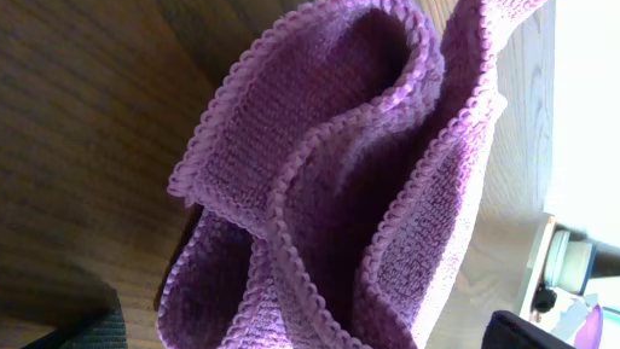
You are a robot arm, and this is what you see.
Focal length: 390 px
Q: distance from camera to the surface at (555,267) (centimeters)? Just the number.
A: 115.0
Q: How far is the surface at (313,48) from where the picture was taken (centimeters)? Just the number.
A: 8.1
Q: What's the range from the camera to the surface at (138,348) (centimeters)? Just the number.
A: 10.4
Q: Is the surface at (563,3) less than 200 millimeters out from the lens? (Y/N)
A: N
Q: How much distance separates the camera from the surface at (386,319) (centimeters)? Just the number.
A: 8.0
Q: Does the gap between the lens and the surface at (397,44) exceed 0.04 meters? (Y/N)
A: Y
